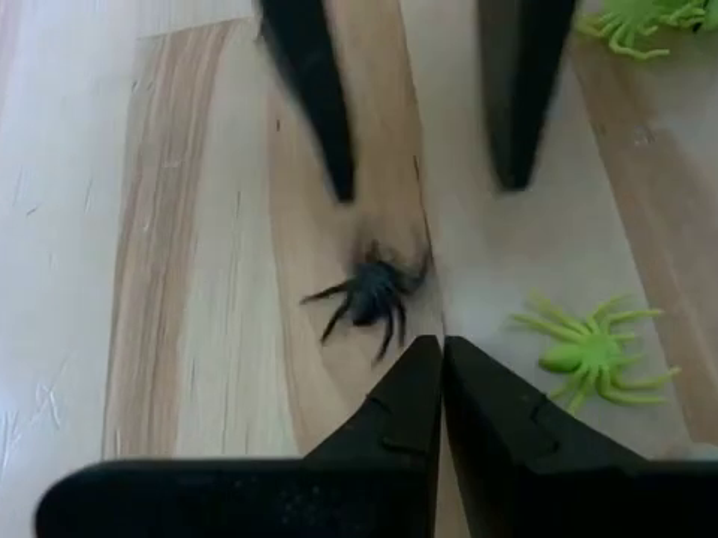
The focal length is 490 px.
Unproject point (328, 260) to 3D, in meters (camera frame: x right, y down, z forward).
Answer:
(-0.007, -0.002, 0.123)

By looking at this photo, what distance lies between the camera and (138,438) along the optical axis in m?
0.117

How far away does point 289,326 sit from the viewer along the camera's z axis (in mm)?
119

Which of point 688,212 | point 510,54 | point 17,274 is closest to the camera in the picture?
point 510,54

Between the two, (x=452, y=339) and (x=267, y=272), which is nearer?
(x=452, y=339)

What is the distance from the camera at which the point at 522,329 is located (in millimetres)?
107

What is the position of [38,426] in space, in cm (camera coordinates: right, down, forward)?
(-7.7, 3.8, 12.3)

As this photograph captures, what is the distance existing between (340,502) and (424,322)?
0.079 m

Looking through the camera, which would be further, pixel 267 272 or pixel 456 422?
pixel 267 272

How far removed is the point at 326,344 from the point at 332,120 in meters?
0.053

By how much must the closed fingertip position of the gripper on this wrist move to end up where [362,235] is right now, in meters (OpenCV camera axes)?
(-0.018, -0.029, 0.015)

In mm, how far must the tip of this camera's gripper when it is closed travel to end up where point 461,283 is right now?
18

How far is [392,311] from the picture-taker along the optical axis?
0.377 ft

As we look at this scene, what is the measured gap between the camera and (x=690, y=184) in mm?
111

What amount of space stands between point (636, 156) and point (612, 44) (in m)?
0.034

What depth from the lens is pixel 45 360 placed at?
0.129 m

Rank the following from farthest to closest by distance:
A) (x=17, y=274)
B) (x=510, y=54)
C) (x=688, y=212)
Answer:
(x=17, y=274) → (x=688, y=212) → (x=510, y=54)

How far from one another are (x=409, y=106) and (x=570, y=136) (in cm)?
4.4

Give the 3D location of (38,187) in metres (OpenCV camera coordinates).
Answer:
(-0.093, -0.024, 0.148)

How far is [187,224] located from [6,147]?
7.0cm

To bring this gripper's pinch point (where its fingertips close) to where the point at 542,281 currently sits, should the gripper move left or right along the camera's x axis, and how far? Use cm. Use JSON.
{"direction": "right", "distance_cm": 2.4}

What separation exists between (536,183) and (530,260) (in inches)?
0.82

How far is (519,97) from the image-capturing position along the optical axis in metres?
0.086

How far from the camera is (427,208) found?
12.2cm

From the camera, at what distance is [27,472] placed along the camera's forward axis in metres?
0.119

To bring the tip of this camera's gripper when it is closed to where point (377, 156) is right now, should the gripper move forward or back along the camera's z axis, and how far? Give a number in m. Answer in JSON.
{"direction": "forward", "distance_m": 0.022}

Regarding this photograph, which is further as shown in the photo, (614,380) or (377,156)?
(377,156)
